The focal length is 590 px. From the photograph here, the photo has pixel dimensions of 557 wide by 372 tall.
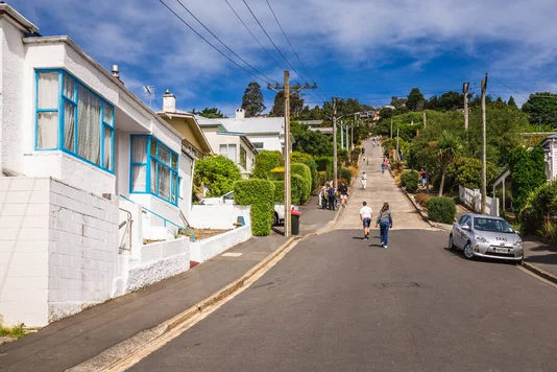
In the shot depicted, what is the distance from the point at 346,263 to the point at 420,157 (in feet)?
130

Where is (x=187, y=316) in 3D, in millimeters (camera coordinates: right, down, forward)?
(-1649, 2348, 10734)

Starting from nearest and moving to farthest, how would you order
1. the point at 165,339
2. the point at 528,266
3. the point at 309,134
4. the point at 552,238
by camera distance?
the point at 165,339 → the point at 528,266 → the point at 552,238 → the point at 309,134

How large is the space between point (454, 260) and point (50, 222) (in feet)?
41.1

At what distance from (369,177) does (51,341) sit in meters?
63.9

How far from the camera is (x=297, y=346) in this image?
794 cm

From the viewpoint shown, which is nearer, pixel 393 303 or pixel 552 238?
pixel 393 303

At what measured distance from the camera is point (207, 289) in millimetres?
13414

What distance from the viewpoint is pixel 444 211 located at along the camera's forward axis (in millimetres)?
33648

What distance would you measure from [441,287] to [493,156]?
1522 inches

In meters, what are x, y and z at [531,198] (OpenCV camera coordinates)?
(10.09, 0.48, 23.54)

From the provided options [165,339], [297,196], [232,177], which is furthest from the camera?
[297,196]

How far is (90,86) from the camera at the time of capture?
13.4m

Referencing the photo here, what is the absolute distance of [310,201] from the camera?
46048 mm

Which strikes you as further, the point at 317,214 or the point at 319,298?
the point at 317,214

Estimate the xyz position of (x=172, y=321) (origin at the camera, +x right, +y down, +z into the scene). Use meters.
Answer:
(-1.79, 2.29, 10.05)

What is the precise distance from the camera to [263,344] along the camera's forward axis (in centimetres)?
823

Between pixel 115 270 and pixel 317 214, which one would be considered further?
pixel 317 214

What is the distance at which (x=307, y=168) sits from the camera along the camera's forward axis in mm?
44966

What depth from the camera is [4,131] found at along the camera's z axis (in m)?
11.6

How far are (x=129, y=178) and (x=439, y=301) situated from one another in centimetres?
1122

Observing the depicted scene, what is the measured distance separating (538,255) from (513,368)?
532 inches

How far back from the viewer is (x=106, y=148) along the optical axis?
14954 mm
